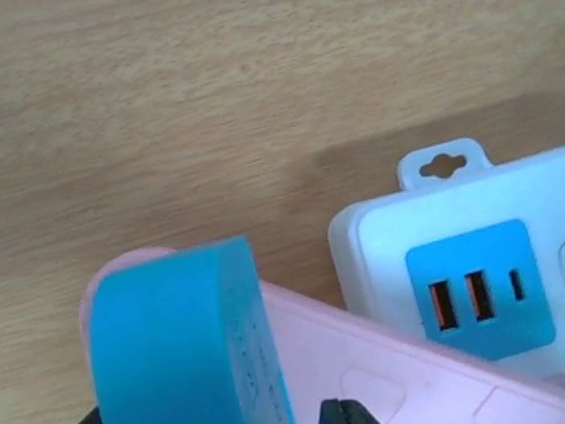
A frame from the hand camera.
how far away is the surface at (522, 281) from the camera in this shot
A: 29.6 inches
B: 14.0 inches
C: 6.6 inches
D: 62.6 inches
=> C: 6.6 inches
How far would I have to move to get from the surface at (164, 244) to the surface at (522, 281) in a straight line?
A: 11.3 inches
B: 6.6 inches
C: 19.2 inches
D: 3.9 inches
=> D: 3.9 inches
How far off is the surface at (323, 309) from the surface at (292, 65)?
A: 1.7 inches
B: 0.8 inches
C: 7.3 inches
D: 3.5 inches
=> D: 3.5 inches
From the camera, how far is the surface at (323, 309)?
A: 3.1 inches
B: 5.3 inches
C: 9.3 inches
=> B: 5.3 inches
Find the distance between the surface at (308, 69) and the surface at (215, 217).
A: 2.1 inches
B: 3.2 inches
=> A: 2.1 inches
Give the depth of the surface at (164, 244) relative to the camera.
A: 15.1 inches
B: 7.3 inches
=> B: 7.3 inches
